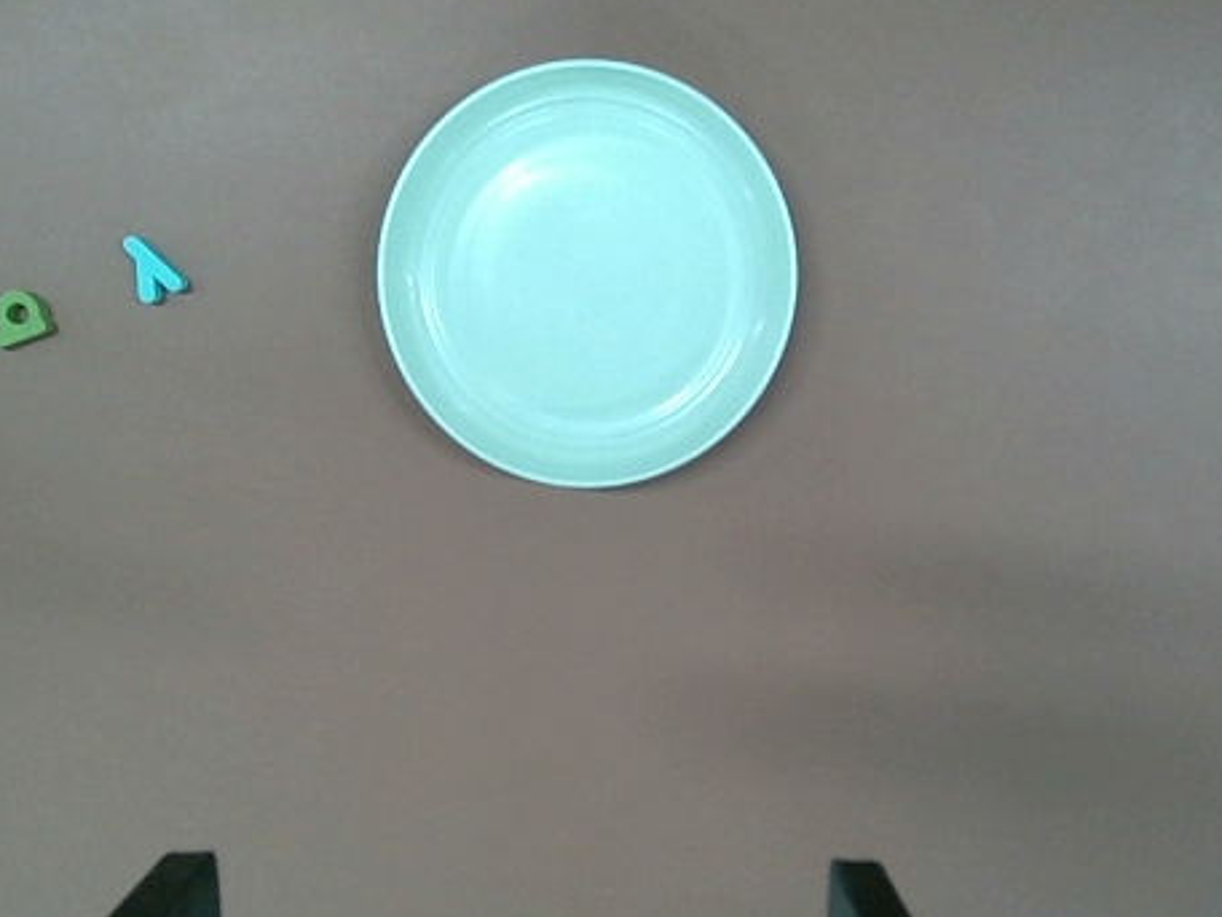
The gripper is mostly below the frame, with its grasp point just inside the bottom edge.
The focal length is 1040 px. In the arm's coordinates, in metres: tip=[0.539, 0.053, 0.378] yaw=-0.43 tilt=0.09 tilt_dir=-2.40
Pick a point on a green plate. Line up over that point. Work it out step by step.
Green plate: pixel (588, 272)
Going straight down, the gripper lands at: (598, 481)
Gap right in the picture ≈ -0.005 m
Gap up in the picture ≈ 0.102 m
Picture right, in the arm's axes = (cos(yaw), sin(yaw)) = (cos(-0.43), sin(-0.43)) = (0.909, -0.417)
Picture up, in the arm's axes = (-sin(yaw), cos(yaw)) = (0.417, 0.909)
Move = gap right × picture right + gap up × picture up = -0.005 × (0.909, -0.417) + 0.102 × (0.417, 0.909) = (0.038, 0.095) m
Goal = tip + move = (0.539, 0.053) + (0.038, 0.095) = (0.577, 0.148) m
Length of the move = √(0.038² + 0.095²) = 0.102 m
Lined up to begin with (within 0.02 m)? 0.102 ≥ 0.02, so no
